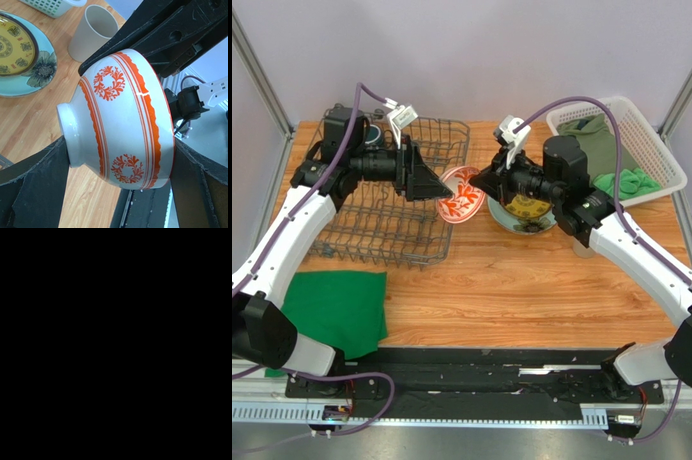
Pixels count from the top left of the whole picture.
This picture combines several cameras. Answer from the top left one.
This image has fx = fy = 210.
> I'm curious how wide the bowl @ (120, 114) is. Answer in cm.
roughly 6.7 centimetres
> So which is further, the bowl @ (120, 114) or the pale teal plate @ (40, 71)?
The pale teal plate sits farther back.
